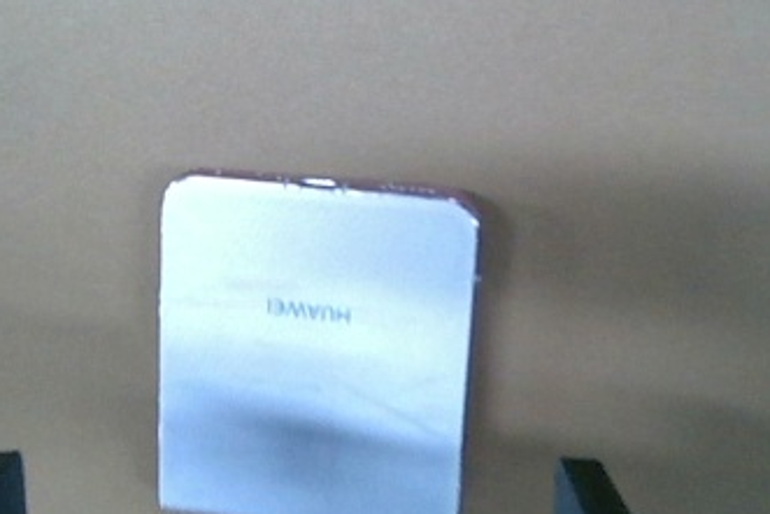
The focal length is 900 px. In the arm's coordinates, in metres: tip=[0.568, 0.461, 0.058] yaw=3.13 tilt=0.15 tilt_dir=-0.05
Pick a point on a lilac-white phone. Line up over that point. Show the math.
Lilac-white phone: pixel (319, 357)
Where the gripper would land: (337, 387)
Gap right in the picture ≈ -0.004 m
Gap up in the picture ≈ 0.008 m
Picture right, in the arm's axes = (cos(yaw), sin(yaw)) = (cos(3.13), sin(3.13)) = (-1.000, 0.012)
Picture up, in the arm's axes = (-sin(yaw), cos(yaw)) = (-0.012, -1.000)
Move = gap right × picture right + gap up × picture up = -0.004 × (-1.000, 0.012) + 0.008 × (-0.012, -1.000) = (0.004, -0.008) m
Target = tip + move = (0.568, 0.461) + (0.004, -0.008) = (0.572, 0.453) m
Distance to move = √(0.004² + (-0.008)²) = 0.009 m
Already lined up (within 0.02 m)? 0.009 < 0.02, so yes
